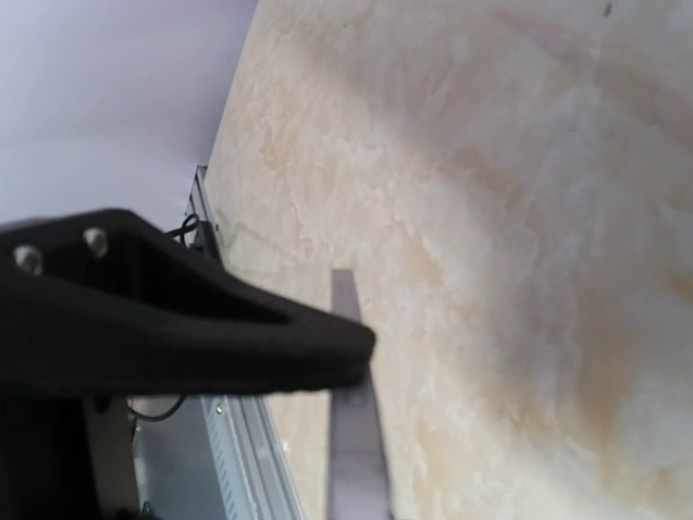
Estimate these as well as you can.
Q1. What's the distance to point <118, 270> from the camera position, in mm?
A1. About 116 millimeters.

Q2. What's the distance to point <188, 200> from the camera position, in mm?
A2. About 736 millimeters.

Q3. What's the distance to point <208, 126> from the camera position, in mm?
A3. About 683 millimeters.

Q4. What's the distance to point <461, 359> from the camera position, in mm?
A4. About 221 millimeters.

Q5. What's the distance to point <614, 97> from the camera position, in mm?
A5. About 168 millimeters.

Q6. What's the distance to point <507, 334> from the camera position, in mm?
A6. About 201 millimeters.

